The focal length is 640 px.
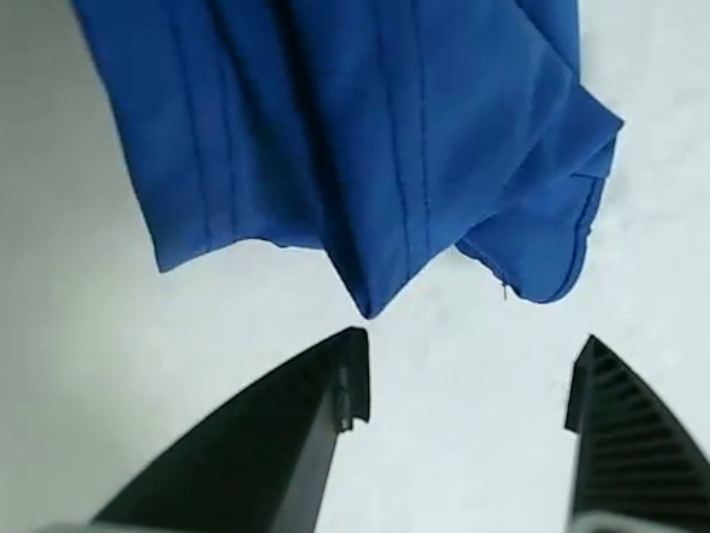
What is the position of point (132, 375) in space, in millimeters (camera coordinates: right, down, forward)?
(-64, 31, 190)

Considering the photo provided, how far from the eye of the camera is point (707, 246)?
193 millimetres

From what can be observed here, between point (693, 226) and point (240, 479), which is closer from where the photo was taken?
point (240, 479)

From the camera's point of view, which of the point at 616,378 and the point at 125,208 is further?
the point at 125,208

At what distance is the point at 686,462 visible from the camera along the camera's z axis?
9.1 cm

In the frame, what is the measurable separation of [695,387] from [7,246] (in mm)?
209

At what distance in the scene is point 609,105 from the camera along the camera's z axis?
178 mm

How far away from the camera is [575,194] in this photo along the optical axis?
0.17 meters

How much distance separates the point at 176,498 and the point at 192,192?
0.07 m

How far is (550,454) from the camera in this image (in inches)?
8.20

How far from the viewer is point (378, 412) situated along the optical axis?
20.0 cm

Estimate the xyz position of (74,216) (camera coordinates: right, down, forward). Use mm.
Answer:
(-75, -13, 177)

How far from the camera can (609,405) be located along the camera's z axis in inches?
4.17

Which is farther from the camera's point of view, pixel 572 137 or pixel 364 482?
pixel 364 482

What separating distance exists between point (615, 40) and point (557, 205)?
0.166 ft

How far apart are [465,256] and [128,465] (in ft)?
0.39

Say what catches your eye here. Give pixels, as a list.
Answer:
- blue shirt (334,88)

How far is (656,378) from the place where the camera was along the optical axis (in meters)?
0.20
